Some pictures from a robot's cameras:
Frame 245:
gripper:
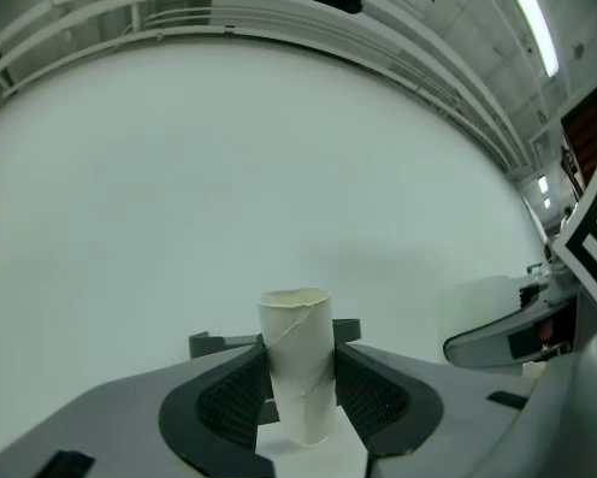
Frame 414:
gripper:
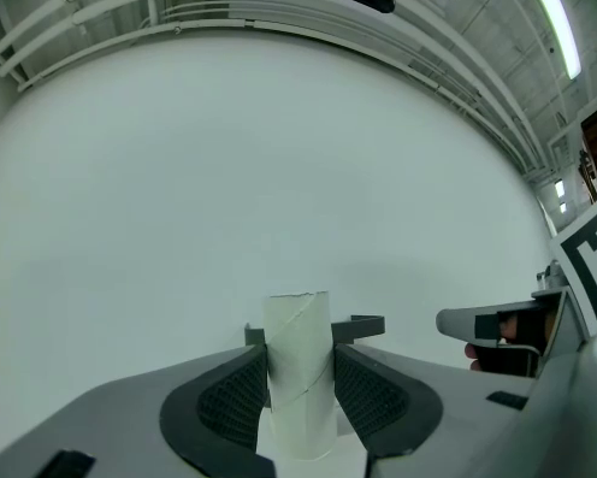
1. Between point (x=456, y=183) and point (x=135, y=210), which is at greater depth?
Point (x=456, y=183)
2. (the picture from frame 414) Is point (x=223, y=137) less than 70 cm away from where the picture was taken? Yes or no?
Yes
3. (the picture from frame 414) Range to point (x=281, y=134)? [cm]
37.9 cm
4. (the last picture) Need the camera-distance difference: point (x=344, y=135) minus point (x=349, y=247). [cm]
10.5 cm
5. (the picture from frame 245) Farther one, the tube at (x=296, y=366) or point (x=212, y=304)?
Point (x=212, y=304)
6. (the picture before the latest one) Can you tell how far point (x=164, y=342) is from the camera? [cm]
18.1 cm
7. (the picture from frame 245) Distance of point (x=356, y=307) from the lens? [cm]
26.0 cm
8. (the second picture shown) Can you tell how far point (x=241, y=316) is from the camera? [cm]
24.4 cm
